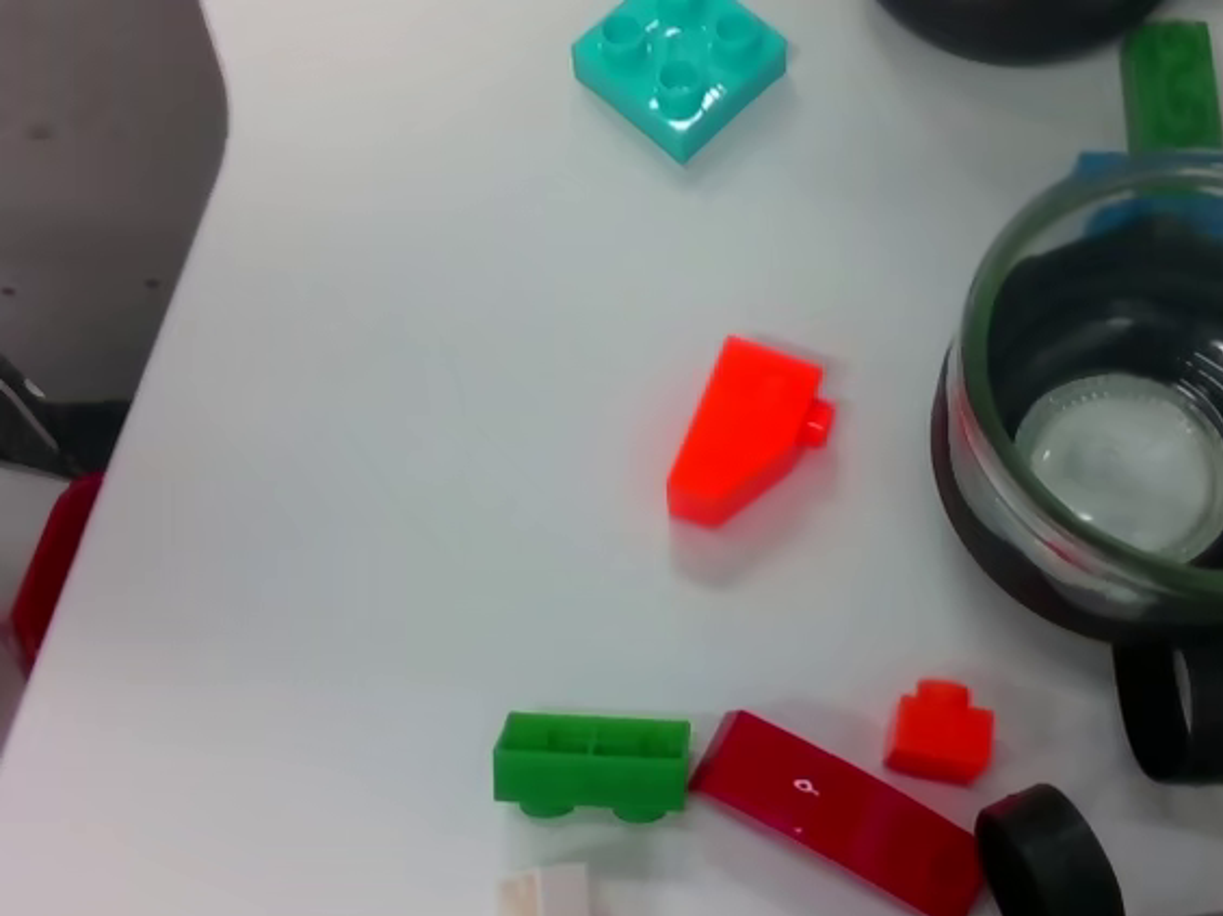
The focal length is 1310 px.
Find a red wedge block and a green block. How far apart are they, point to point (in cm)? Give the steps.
Red wedge block: at (741, 429), depth ≈ 23.0 cm
Green block: at (589, 763), depth ≈ 20.9 cm
Difference across the image ≈ 6.0 cm
Depth difference = 23.0 − 20.9 = 2.1 cm
Straight-line distance = √(difference across the image² + depth difference²) = √(6.0² + 2.1²) = 6.4 cm
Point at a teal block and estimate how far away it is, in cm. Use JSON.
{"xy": [676, 66], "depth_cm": 26.1}
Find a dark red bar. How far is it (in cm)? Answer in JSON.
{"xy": [834, 815], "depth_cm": 21.0}
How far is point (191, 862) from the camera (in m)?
0.218
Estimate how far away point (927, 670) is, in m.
0.228
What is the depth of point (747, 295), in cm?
25.4
